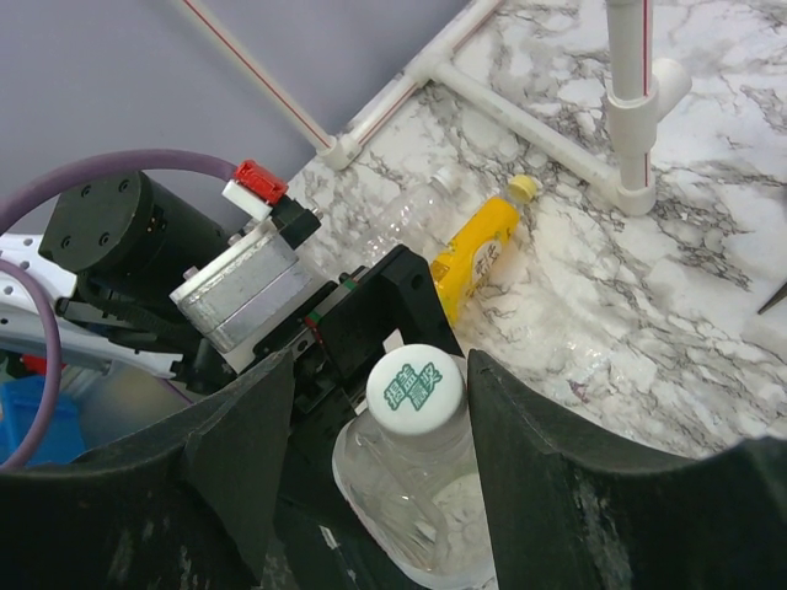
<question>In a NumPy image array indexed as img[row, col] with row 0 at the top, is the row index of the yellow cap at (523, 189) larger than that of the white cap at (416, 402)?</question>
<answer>No.</answer>
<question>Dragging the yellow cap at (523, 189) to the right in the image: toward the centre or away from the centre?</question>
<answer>Away from the centre.</answer>
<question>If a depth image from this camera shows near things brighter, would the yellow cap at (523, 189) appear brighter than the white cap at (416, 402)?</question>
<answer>No.</answer>
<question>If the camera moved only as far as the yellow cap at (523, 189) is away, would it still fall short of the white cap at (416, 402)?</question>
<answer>No.</answer>
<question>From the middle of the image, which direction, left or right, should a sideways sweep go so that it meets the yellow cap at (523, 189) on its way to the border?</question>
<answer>Right.</answer>
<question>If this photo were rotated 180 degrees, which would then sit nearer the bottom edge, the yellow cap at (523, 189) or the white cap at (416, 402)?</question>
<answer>The yellow cap.</answer>
